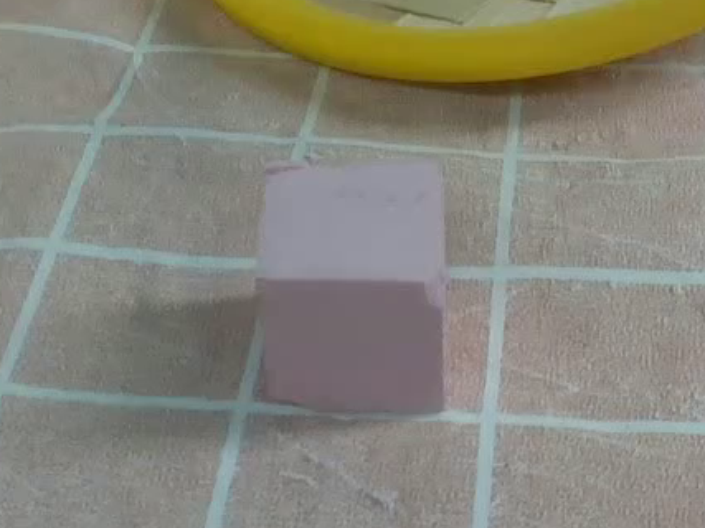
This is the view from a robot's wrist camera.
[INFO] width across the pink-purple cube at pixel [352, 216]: 3.3 cm
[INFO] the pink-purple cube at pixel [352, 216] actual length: 4.7 cm
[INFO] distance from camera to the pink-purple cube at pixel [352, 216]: 27.4 cm
